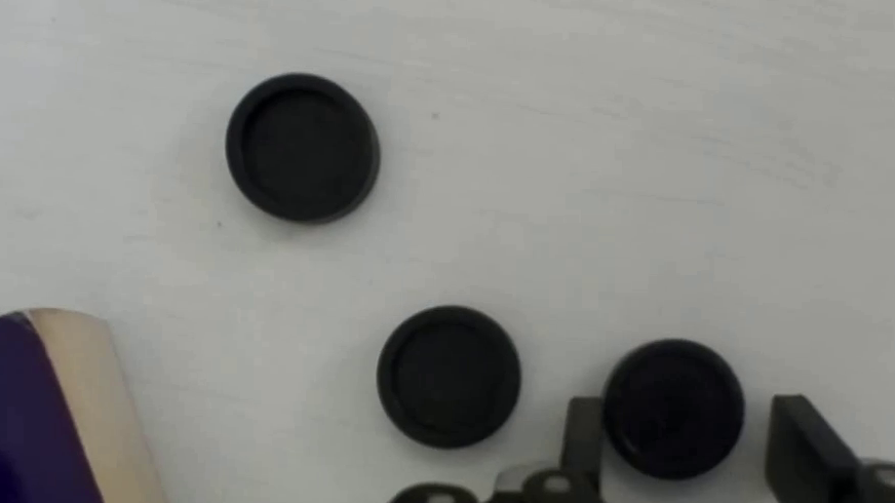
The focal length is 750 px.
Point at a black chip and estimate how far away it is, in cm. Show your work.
Pixel: (451, 368)
Opposite edges: (377, 377), (519, 377)
Size in pixels = 519 - 377 = 142 px
Real size ≈ 3.1 cm
Depth = focal length · real size / size in pixels = 750 · 3.1 / 142 = 16.4 cm
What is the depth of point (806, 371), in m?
0.173
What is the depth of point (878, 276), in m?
0.173
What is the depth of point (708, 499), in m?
0.174
